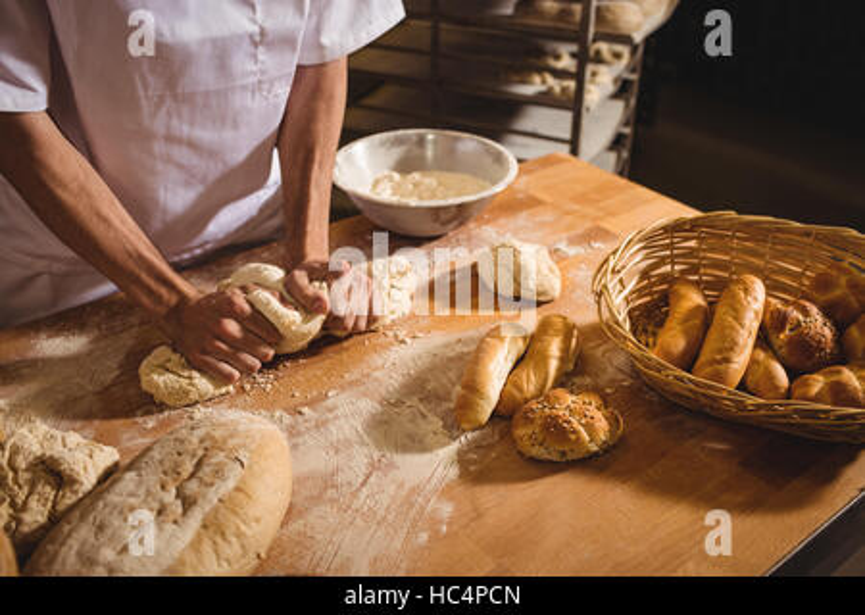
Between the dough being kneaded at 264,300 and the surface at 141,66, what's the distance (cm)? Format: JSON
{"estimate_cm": 34.6}
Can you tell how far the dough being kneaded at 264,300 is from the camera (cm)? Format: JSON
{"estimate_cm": 115.9}
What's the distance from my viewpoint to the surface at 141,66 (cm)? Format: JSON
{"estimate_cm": 115.6}
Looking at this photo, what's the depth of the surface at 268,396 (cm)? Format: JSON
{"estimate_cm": 114.3}
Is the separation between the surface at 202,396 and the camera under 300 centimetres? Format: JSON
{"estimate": true}
